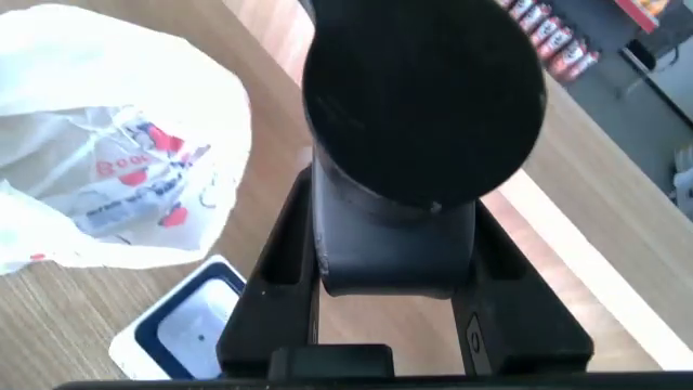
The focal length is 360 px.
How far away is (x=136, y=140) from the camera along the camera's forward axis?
399 mm

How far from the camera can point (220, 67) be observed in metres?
0.35

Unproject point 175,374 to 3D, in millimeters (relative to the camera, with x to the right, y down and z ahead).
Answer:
(-131, 141, 272)

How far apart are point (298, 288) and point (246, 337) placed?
0.052 ft

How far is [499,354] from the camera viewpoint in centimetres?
7.0

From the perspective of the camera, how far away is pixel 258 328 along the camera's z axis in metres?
0.07

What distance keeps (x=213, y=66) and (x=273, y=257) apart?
322mm

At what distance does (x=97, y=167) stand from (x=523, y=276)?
41.9cm

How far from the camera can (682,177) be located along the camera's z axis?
9.486 ft

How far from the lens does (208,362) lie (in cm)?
28.4

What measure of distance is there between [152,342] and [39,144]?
240 millimetres

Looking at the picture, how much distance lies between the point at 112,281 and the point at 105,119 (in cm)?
18.3

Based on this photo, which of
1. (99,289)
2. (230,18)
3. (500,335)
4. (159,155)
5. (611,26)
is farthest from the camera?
(611,26)

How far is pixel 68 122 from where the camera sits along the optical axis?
0.37 m

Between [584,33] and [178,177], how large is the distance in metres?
2.14

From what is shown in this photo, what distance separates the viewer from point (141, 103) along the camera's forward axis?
40.4 cm

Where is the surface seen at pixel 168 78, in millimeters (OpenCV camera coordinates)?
(-197, -131, 393)

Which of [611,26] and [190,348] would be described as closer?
[190,348]

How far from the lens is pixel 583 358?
67 mm

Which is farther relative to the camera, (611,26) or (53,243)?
(611,26)

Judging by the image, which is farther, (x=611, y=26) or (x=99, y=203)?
(x=611, y=26)

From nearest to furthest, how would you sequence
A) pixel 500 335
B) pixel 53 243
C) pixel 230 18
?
1. pixel 500 335
2. pixel 53 243
3. pixel 230 18

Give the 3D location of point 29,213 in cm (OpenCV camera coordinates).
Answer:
(-23.5, 1.5, 26.1)
